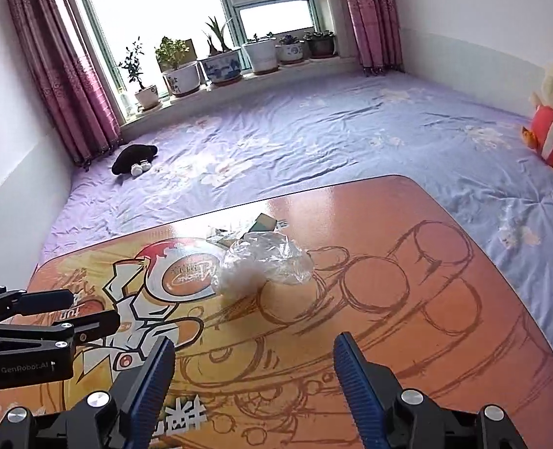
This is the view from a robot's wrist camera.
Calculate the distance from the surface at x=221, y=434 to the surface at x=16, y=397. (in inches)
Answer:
9.1 inches
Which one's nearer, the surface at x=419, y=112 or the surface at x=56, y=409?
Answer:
The surface at x=56, y=409
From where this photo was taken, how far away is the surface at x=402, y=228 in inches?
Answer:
11.6 inches
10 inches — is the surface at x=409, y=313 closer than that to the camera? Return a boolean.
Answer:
True
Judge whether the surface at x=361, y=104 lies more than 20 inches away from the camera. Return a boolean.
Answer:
True
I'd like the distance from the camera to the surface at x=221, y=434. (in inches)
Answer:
6.1 inches
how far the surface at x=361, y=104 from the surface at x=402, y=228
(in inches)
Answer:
49.4 inches
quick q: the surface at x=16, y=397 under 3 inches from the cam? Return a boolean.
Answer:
False
